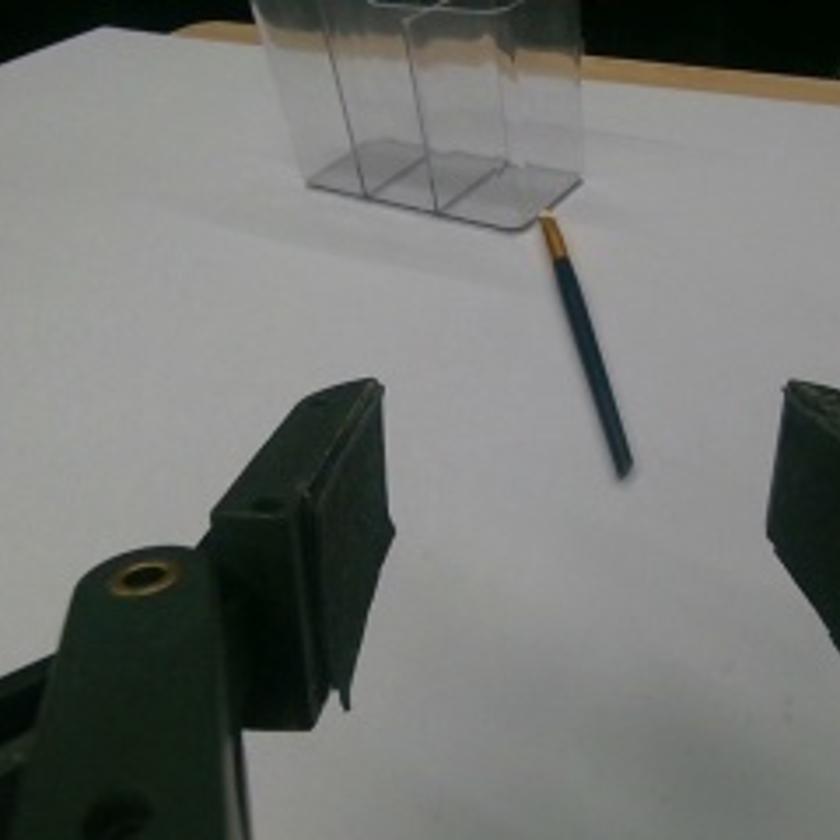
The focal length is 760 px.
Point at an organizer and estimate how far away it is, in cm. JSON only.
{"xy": [432, 99], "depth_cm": 29.2}
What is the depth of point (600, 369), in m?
0.24
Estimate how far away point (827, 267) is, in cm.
28.1
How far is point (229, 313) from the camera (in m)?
0.29
